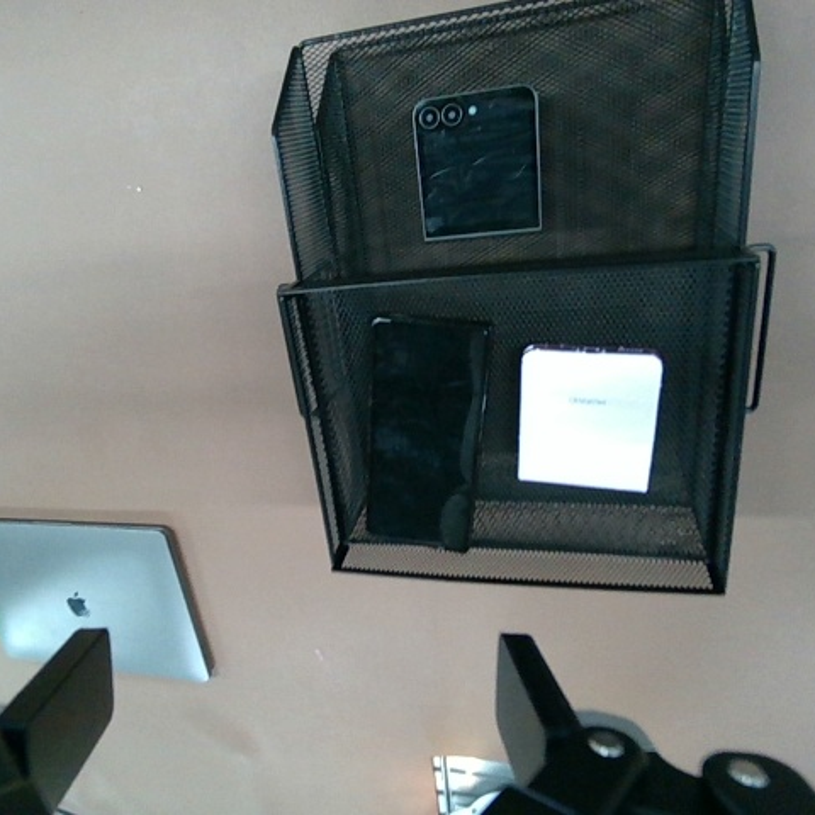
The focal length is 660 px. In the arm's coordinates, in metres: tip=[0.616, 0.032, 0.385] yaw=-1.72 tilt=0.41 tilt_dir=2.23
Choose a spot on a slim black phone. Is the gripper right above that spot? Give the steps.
Slim black phone: at (430, 369)
Where the gripper would land: (452, 346)
Error right in the image ≈ -0.013 m
Error up in the image ≈ -0.016 m
Image right, in the arm's axes = (cos(yaw), sin(yaw)) = (cos(-1.72), sin(-1.72)) = (-0.149, -0.989)
Image up, in the arm's axes = (-sin(yaw), cos(yaw)) = (0.989, -0.149)
Move = error right · image right + error up · image up = -0.013 · (-0.149, -0.989) + (-0.016) · (0.989, -0.149) = (-0.014, 0.015) m
Target = tip + move = (0.616, 0.032) + (-0.014, 0.015) = (0.602, 0.047) m
Distance to move = √((-0.014)² + 0.015²) = 0.021 m
Lined up (within 0.02 m)? 0.021 ≥ 0.02, so no
